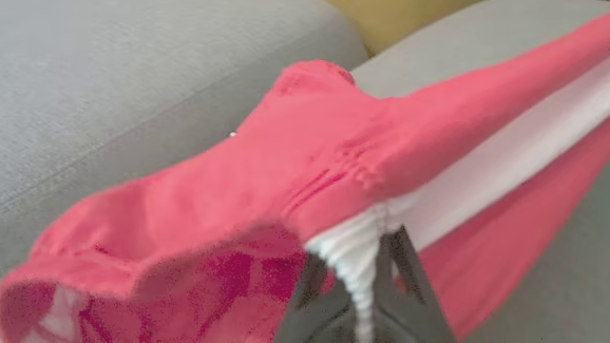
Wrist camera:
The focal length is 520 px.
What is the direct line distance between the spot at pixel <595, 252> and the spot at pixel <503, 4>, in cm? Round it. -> roughly 40 cm
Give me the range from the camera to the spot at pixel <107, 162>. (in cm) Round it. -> Its depth is about 44 cm.
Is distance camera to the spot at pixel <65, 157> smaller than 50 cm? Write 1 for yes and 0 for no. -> 1
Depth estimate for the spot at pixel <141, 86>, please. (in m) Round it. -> The depth is 0.49 m.
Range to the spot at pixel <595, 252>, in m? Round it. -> Roughly 0.23 m.
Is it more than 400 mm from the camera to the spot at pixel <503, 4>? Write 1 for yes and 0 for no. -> 1
